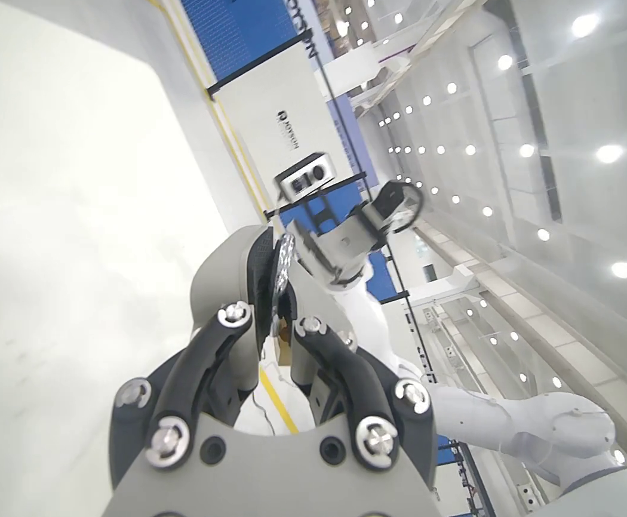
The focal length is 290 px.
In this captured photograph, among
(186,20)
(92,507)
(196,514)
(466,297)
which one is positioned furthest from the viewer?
(466,297)

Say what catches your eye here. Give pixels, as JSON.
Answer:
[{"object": "lock", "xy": [282, 346]}]

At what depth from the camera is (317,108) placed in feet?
8.564

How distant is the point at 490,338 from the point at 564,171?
3836mm

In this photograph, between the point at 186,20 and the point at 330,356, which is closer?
the point at 330,356

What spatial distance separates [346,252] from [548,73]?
202.24 inches

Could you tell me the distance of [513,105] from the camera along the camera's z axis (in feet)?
14.724

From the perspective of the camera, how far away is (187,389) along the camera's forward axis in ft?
0.225

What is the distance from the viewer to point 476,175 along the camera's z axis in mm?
5952

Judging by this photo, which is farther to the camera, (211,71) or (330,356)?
(211,71)

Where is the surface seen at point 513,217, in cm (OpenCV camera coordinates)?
(363.3, -75.4, 549.5)

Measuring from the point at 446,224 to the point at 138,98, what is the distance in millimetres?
7875

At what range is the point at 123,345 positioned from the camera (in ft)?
0.927

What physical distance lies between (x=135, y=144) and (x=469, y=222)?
7.485 metres

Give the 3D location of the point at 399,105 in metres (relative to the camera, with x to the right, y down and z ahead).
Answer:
(2.108, -3.742, 7.113)

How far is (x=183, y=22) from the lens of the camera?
2.356 metres

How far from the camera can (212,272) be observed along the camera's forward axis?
0.102 m

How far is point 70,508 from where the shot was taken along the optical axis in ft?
0.613
